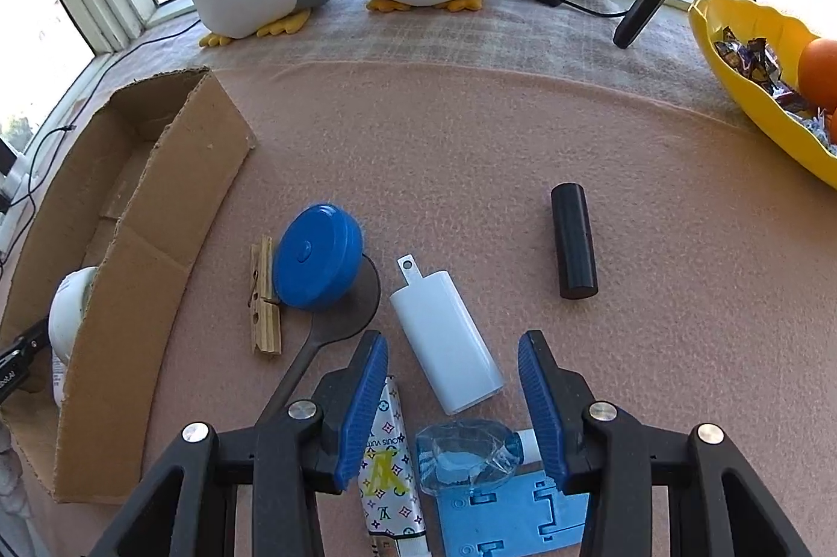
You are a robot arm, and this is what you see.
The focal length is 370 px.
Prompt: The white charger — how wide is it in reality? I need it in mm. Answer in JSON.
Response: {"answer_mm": 23}

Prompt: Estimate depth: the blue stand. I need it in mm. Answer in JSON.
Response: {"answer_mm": 112}

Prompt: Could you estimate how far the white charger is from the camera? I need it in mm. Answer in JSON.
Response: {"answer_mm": 119}

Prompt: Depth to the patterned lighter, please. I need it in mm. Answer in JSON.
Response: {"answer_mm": 121}

